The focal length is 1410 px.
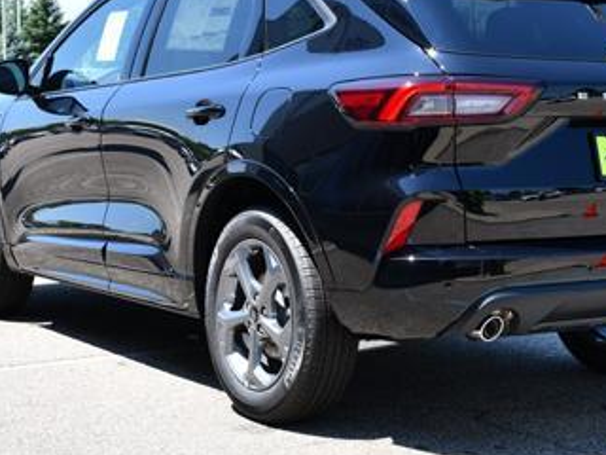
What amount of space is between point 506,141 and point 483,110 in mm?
138

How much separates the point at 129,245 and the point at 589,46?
2.28 meters

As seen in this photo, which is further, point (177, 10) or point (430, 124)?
point (177, 10)

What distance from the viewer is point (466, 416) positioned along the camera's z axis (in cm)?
562

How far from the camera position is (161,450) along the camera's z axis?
5.12m

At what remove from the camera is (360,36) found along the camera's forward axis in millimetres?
5085

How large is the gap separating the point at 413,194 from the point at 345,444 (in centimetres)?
104

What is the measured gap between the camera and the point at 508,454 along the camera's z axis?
5.07 m

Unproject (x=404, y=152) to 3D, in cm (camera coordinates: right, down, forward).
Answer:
(34, -25, 478)

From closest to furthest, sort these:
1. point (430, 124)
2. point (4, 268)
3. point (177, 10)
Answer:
point (430, 124) < point (177, 10) < point (4, 268)

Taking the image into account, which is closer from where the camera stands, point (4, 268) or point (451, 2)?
point (451, 2)

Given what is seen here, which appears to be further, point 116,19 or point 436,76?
point 116,19

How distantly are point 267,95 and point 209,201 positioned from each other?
1.82ft

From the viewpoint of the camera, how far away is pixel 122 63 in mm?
6537

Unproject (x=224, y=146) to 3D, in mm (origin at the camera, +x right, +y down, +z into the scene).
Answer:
(-305, -313, 5469)

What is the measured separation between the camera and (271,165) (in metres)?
5.19

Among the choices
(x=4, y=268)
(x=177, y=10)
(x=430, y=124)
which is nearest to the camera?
(x=430, y=124)

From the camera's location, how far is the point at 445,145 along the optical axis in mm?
4766

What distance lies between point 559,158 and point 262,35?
4.53 feet

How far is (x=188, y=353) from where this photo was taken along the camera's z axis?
22.7 feet

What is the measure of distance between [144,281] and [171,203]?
0.46m

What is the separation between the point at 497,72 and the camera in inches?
190

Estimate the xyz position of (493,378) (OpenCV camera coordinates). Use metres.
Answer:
(0.86, 0.68, 6.32)
